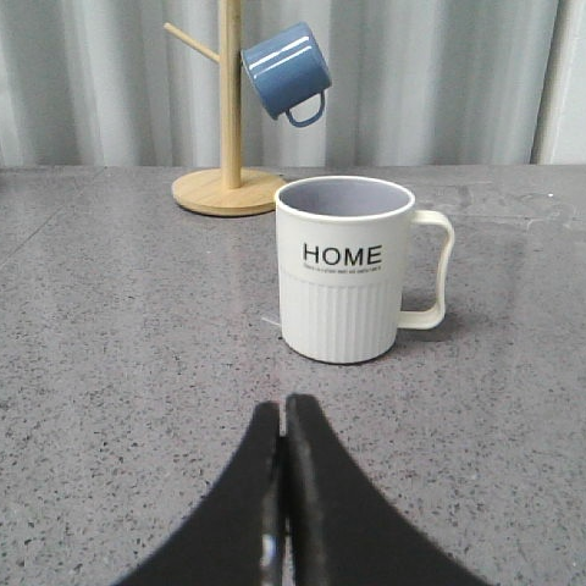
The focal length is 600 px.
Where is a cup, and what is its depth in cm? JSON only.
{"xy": [343, 226], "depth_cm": 32.6}
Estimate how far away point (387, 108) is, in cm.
79.4
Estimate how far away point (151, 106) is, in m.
0.78
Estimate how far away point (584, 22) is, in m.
0.70
